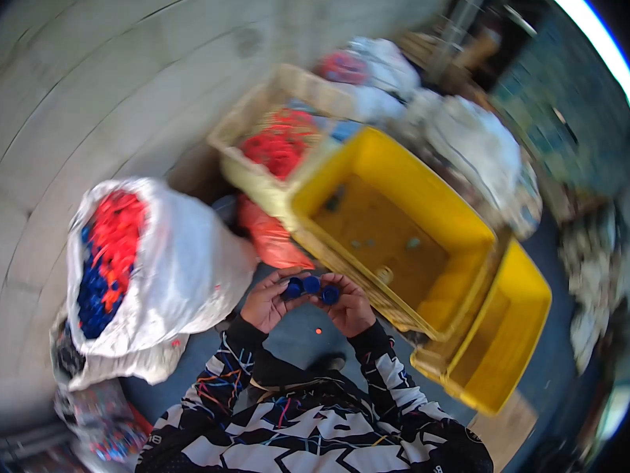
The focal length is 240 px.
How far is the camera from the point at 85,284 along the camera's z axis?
0.485 m

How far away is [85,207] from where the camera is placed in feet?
1.526

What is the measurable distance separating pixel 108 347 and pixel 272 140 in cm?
92.2

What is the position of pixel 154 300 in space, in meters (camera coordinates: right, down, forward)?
(-0.416, 0.169, 0.513)

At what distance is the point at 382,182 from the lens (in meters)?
0.896

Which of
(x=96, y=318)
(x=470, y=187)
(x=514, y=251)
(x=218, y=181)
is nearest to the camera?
(x=96, y=318)

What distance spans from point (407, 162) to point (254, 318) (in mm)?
713

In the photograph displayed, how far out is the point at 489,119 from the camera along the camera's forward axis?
74.6 cm

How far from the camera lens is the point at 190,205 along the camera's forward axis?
70.5cm

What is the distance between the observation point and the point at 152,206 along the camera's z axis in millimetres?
500

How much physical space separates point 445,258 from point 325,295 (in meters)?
0.835

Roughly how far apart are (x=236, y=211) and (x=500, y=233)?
1.348 metres

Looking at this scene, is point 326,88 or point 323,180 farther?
point 326,88

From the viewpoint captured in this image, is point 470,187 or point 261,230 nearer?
point 470,187

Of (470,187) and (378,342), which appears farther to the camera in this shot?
(470,187)

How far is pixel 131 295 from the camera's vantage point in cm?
44.4

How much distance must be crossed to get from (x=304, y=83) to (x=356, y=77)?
1.853ft

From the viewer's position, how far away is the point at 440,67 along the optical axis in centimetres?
190.3

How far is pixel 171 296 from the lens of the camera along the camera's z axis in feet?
1.814

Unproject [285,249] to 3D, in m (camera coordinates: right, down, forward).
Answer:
(-0.155, 0.071, 1.276)

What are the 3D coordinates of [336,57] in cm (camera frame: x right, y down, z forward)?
(15.9, -113.2, 121.7)

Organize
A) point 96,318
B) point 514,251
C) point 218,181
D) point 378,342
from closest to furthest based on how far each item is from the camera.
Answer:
1. point 378,342
2. point 96,318
3. point 514,251
4. point 218,181

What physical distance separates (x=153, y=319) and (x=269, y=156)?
0.713 meters
